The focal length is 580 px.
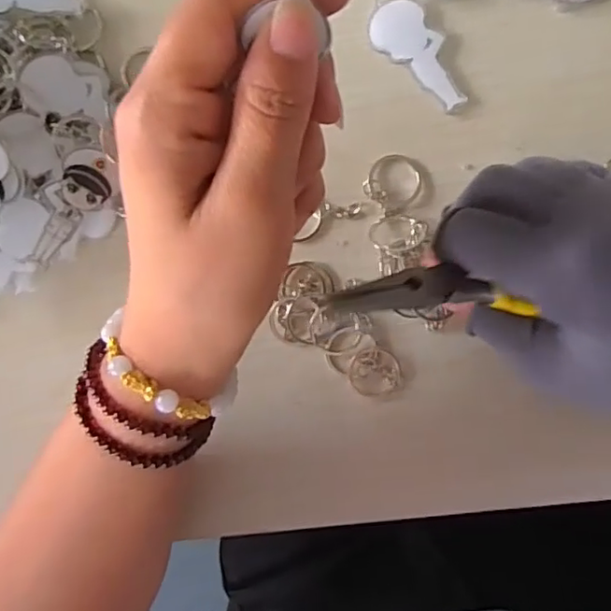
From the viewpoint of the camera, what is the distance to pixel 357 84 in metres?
0.268

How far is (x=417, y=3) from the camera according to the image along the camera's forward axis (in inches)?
10.37

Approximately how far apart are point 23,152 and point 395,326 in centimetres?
18.0

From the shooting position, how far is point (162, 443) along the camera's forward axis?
0.201 metres

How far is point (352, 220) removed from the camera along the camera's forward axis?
0.271m

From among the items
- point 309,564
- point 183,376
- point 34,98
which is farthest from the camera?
point 309,564

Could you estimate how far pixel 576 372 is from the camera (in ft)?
0.663

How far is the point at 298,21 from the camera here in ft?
0.508

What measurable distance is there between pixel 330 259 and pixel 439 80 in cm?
9.5

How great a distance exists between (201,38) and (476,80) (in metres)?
0.157

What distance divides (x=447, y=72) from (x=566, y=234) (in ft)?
0.379

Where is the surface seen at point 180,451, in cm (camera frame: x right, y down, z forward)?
(-4.4, 5.2, 20.9)

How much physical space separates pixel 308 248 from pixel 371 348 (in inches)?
2.14

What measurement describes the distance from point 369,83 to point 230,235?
147mm

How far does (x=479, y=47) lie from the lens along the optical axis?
0.861 ft

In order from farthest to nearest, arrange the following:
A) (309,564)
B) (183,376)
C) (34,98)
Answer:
(309,564), (34,98), (183,376)

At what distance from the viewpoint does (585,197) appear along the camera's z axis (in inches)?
7.73

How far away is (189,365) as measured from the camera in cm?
18.3

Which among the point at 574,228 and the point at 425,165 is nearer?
the point at 574,228

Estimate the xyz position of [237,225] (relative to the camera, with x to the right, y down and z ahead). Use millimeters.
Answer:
(-18, -21, 156)

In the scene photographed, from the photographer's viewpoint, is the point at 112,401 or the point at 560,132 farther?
the point at 560,132

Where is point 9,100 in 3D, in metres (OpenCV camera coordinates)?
(-0.130, -0.090, 0.259)
